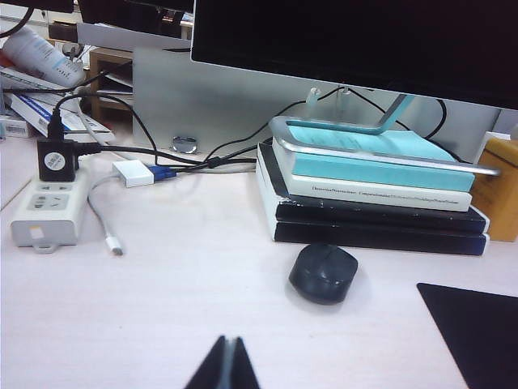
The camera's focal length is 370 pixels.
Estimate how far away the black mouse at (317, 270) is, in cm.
23.0
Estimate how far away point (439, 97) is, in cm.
31.3
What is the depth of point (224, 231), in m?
0.280
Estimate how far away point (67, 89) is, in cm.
33.5
